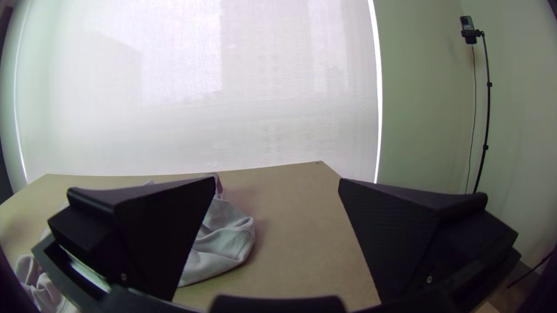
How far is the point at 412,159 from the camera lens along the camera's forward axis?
22.91 inches

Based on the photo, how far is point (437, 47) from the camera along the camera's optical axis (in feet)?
1.419

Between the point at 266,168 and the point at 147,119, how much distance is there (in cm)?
39.1

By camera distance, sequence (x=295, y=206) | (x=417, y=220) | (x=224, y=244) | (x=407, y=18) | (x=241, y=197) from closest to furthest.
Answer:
(x=417, y=220)
(x=224, y=244)
(x=295, y=206)
(x=241, y=197)
(x=407, y=18)

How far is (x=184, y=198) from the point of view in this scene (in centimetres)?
7.4

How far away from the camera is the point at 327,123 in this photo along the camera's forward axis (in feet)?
2.055

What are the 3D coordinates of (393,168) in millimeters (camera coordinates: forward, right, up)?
(660, 440, -138)

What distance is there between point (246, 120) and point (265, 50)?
213 mm

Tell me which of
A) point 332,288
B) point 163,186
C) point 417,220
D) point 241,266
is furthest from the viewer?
point 241,266

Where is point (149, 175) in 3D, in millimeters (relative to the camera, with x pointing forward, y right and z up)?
(521, -400, -135)

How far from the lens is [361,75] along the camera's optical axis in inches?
24.76

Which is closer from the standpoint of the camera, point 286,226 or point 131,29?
point 286,226

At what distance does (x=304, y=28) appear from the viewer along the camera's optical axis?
0.555m

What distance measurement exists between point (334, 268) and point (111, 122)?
0.703m

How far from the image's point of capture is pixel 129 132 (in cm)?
50.1

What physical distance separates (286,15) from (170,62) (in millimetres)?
376

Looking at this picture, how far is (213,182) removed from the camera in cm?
10.1

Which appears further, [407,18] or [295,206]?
[407,18]

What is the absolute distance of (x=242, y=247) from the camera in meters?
0.236

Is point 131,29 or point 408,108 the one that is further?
point 408,108

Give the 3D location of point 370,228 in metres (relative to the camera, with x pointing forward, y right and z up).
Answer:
(0.071, 0.040, -0.041)

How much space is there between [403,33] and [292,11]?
38.4 centimetres

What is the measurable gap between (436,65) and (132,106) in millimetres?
955
